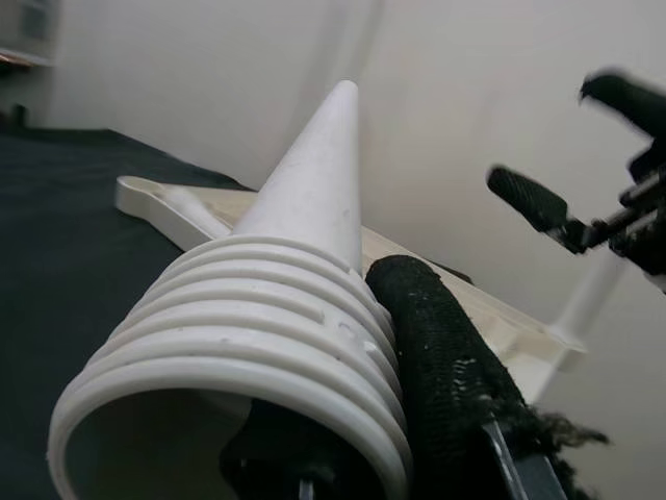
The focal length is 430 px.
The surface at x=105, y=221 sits 462 millimetres from the camera.
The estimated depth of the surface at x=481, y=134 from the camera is 827 millimetres.
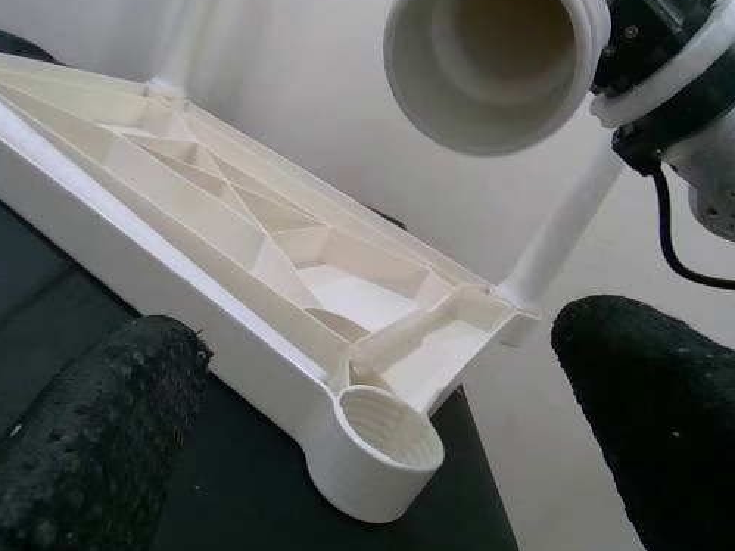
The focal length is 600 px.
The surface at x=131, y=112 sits 628 millimetres from the camera.
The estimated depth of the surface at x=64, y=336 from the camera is 279 millimetres.
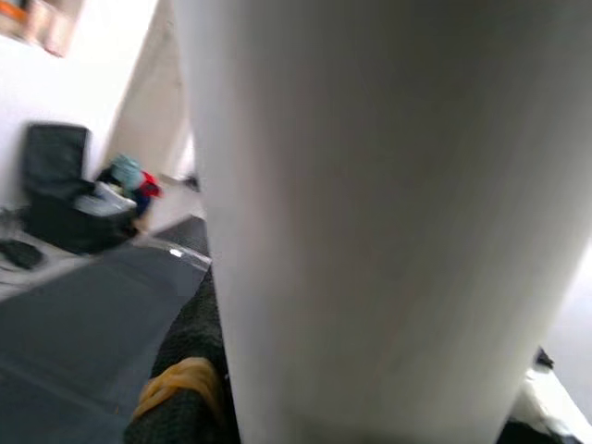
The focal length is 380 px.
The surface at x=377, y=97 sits 39 millimetres from the camera.
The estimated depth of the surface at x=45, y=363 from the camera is 340 millimetres.
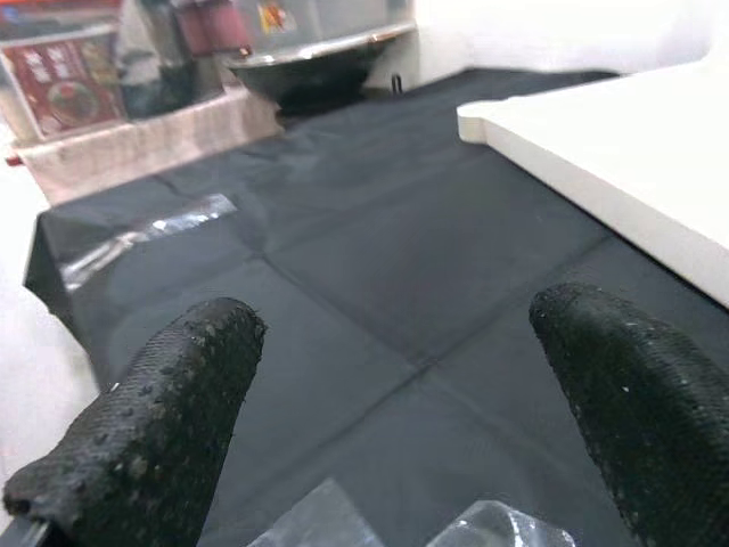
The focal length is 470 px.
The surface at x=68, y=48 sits 970 millimetres from the camera.
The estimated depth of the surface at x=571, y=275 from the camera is 316 millimetres.
